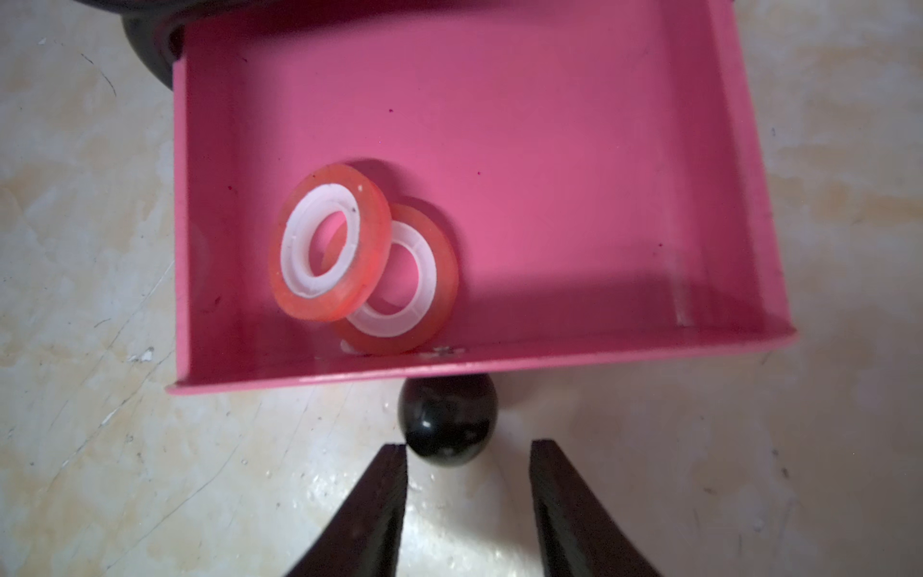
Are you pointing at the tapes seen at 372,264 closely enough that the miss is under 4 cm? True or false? False.
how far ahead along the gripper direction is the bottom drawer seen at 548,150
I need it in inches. 2.4 in.
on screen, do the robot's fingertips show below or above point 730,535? Above.
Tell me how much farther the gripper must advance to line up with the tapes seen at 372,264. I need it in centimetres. 3.8 cm.
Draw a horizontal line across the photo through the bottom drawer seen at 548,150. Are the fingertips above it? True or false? False.
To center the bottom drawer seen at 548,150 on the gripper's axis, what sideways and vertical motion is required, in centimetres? 2.9 cm to the right and 7.6 cm up.
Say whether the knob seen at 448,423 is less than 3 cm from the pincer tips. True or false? True.
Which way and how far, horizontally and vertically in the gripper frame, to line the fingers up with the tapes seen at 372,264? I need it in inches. 1.3 in to the left and 1.7 in up.
